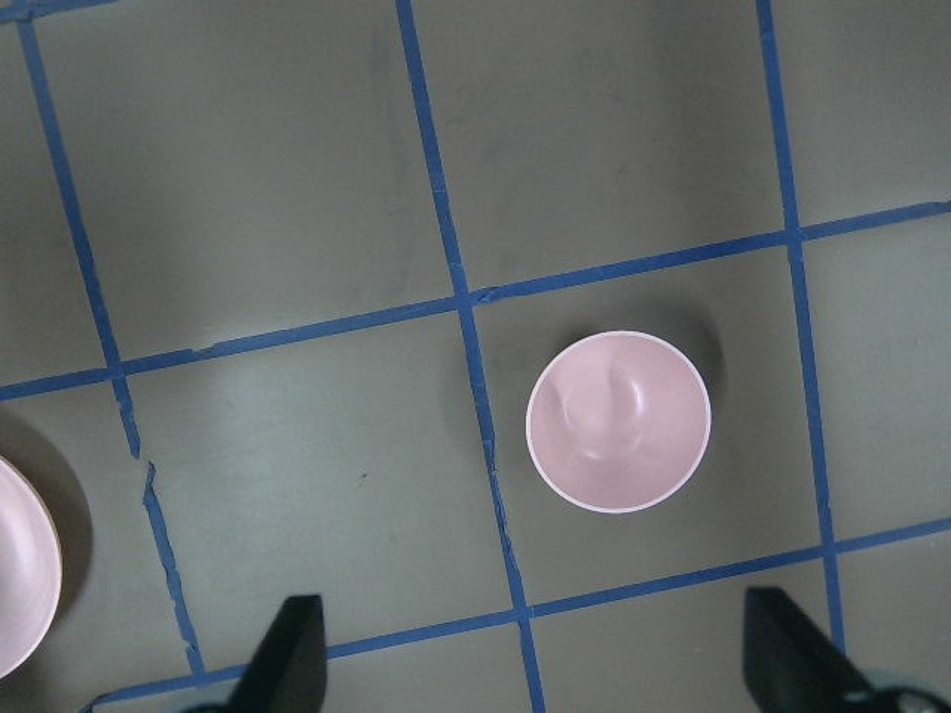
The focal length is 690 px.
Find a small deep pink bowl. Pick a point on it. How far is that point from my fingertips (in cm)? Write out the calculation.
Where the fingertips would meet: at (530, 607), depth ≈ 16.0 cm
Small deep pink bowl: at (618, 404), depth ≈ 48.8 cm
Forward = object depth - fingertip depth = 48.8 - 16.0 = 32.8 cm
Right of the fingertips ≈ 8.8 cm
Down from the fingertips ≈ -2.5 cm
Distance = √(forward² + right² + down²) = √(32.8² + 8.8² + (-2.5)²) = 34.1 cm
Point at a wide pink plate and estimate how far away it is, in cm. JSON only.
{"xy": [31, 560], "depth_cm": 48.2}
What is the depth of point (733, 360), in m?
0.492
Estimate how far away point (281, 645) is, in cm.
12.3
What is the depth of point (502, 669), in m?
0.521
